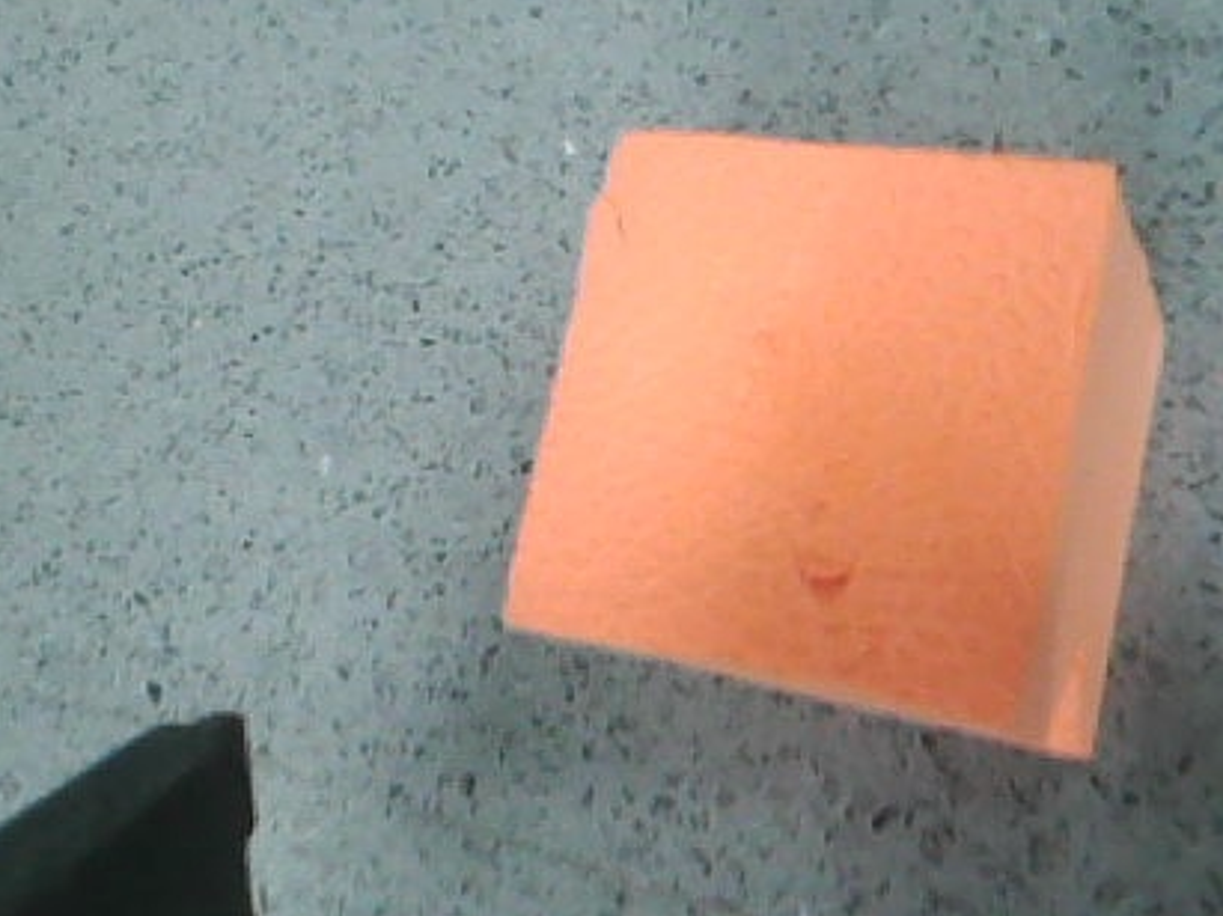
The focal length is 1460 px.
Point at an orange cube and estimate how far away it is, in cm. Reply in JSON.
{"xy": [843, 456], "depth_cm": 15.2}
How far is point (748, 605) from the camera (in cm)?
15.2
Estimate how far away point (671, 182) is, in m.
0.17
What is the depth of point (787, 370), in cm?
15.7
